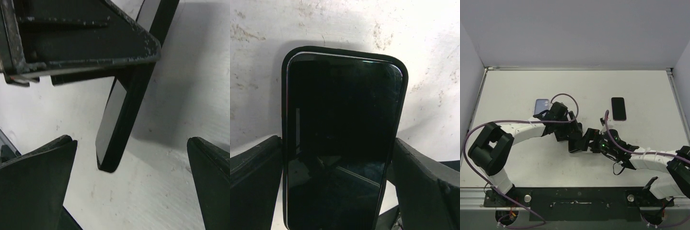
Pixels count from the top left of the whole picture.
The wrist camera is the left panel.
Prompt: Are my finger tips less than 0.048 m off from the phone @ 122,120?
Response: Yes.

